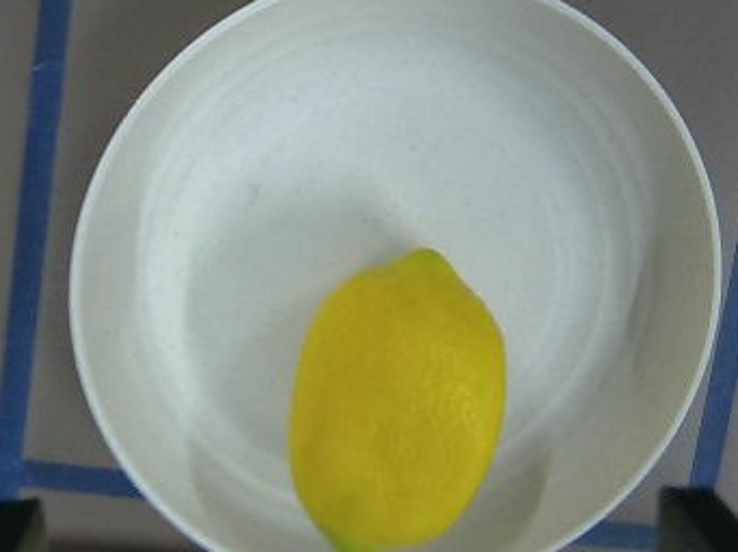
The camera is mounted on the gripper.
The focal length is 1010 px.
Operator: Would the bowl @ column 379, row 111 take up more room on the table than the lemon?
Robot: yes
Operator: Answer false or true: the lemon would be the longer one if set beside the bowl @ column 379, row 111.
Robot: false
